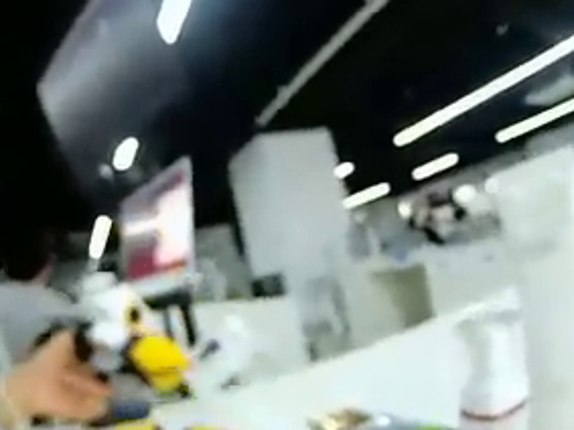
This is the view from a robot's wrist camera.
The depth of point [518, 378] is 163 mm.
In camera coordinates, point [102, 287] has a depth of 291 mm.
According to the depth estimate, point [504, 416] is 155 mm from the camera.
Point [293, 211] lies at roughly 4808 mm from the camera.
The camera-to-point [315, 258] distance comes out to 4714 mm.
